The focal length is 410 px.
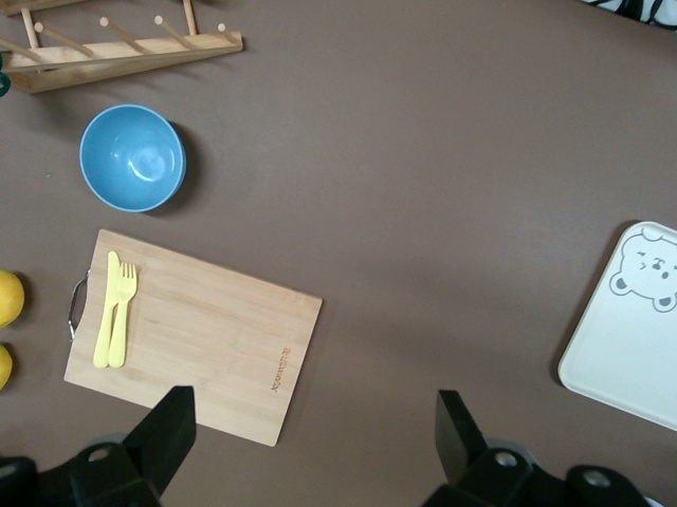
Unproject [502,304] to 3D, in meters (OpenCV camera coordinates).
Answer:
(0.234, 0.068, 0.593)

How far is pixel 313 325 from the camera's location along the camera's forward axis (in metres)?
0.586

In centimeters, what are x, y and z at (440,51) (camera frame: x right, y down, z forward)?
(13.4, -28.1, 55.2)

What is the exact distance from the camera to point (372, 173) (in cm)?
57.3

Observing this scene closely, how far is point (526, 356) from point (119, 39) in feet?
2.400

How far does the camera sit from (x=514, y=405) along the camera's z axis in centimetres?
61.0

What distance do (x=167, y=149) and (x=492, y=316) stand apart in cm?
51.4

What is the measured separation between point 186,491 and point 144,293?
321mm

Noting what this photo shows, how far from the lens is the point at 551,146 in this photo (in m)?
0.566

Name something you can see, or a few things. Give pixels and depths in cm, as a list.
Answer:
- rectangular bamboo cutting board (212, 342): 59.1 cm

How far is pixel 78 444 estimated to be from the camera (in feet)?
2.055

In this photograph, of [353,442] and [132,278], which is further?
[353,442]

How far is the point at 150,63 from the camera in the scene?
1.794 feet

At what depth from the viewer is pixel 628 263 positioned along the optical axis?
1.899ft

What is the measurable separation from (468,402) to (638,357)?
10.03 inches

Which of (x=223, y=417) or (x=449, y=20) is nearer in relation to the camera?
(x=449, y=20)

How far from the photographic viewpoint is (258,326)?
0.587 m
